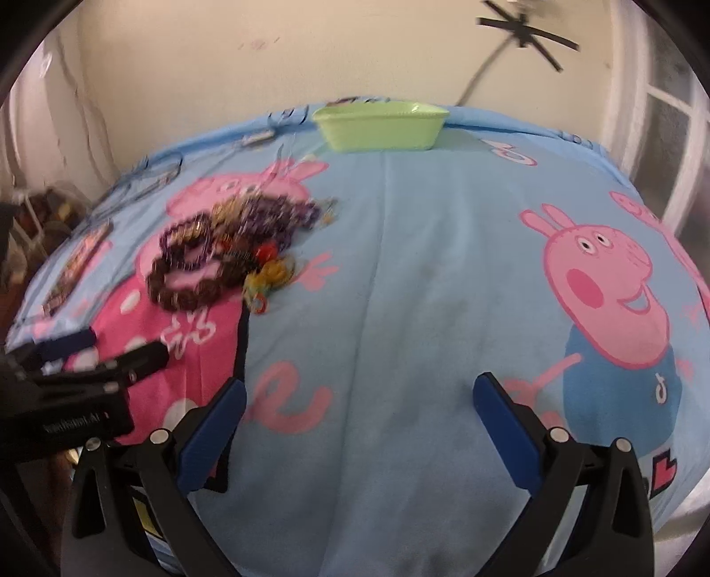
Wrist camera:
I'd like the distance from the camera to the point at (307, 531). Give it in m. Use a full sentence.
In this image, the depth of the point at (307, 531) is roughly 0.075 metres.
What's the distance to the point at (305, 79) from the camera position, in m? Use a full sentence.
The point at (305, 79) has a depth from the camera of 0.389 metres.
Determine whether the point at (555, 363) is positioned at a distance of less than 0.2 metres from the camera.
Yes
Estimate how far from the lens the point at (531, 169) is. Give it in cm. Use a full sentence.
In this image, the depth of the point at (531, 169) is roughly 26.9 centimetres.
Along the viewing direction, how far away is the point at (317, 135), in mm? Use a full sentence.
Measured from the camera, the point at (317, 135) is 388 millimetres away.
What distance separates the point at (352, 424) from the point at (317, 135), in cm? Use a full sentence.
The estimated distance from the point at (317, 135) to the point at (352, 424) is 43.8 centimetres.
